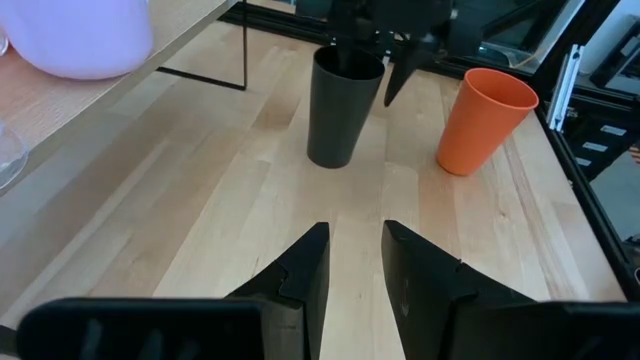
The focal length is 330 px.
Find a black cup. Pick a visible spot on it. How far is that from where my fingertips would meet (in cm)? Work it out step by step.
Where the fingertips would meet: pixel (352, 240), depth ≈ 11.0 cm
Black cup: pixel (343, 88), depth ≈ 32.6 cm
Forward = object depth - fingertip depth = 32.6 - 11.0 = 21.6 cm
Right of the fingertips ≈ 1.1 cm
Down from the fingertips ≈ -11.5 cm
Total distance = sqrt(forward^2 + right^2 + down^2) = sqrt(21.6^2 + 1.1^2 + (-11.5)^2) = 24.5 cm
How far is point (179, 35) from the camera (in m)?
0.28
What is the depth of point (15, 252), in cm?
28.0
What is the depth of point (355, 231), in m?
0.36
